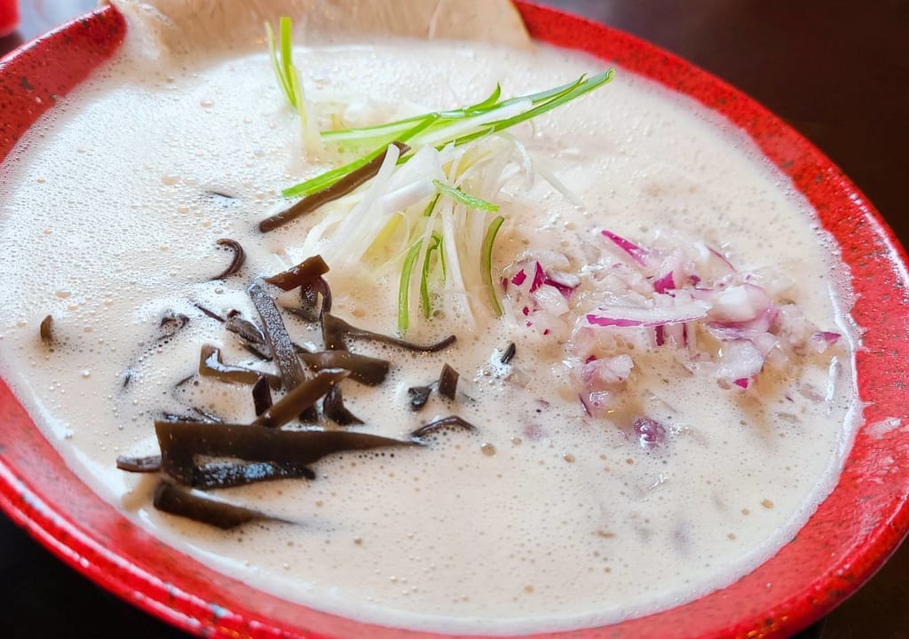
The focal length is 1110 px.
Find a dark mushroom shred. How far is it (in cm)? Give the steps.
Pixel: (255, 445)
Edge pixels: (160, 446), (420, 443)
Span in pixels = √((420 − 160)² + (446 − 443)²) = 260 px
True span ≈ 5.0 cm
Depth = focal length × true span / span in pixels = 1110 × 5.0 / 260 = 21.3 cm
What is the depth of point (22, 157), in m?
0.267
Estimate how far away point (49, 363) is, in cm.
22.6
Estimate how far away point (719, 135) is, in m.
0.319
